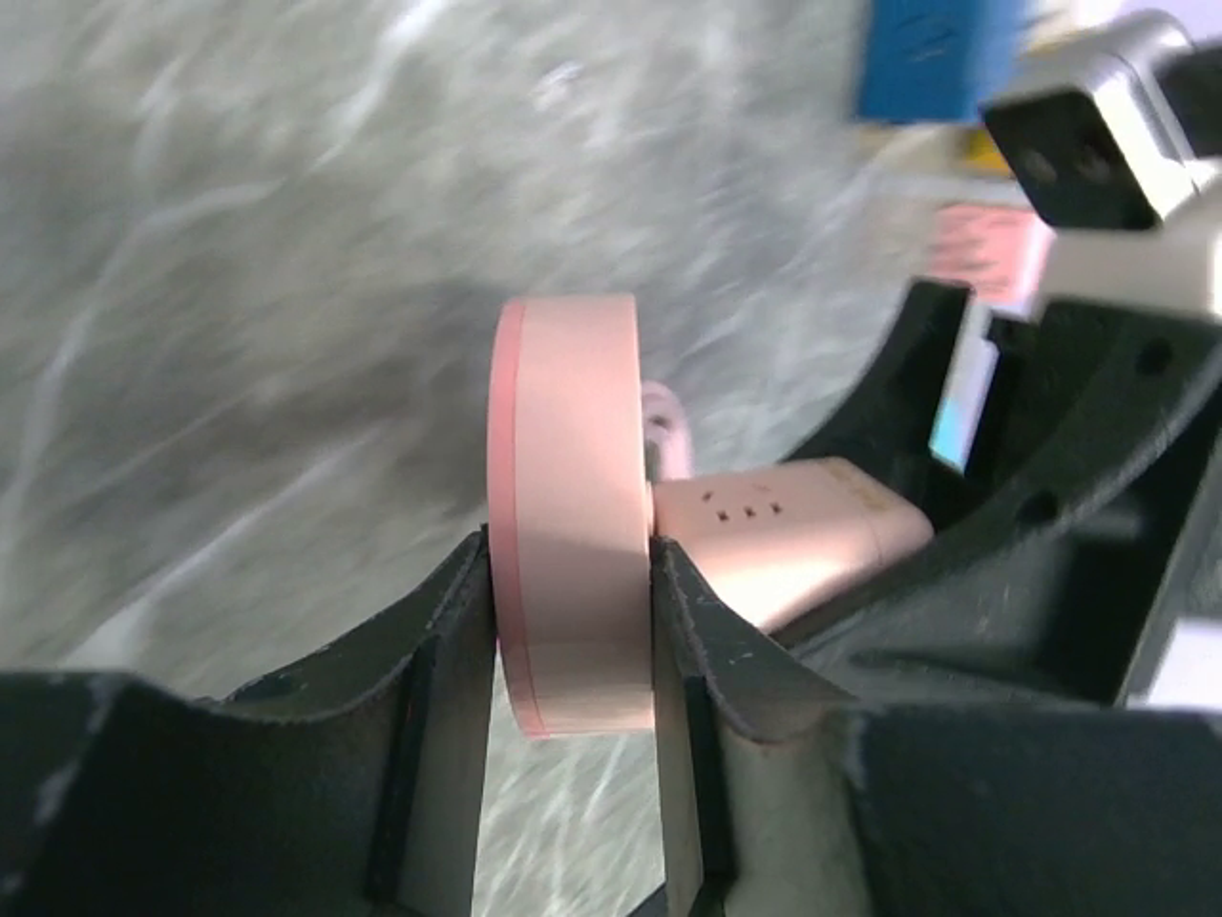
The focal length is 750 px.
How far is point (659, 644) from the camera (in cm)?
12.0
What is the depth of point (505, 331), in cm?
14.6
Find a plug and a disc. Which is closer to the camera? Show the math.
Plug: pixel (783, 535), depth ≈ 16.0 cm
Disc: pixel (566, 438), depth ≈ 13.3 cm
Comparison: 13.3 < 16.0
Closer: disc
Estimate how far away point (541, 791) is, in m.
0.33
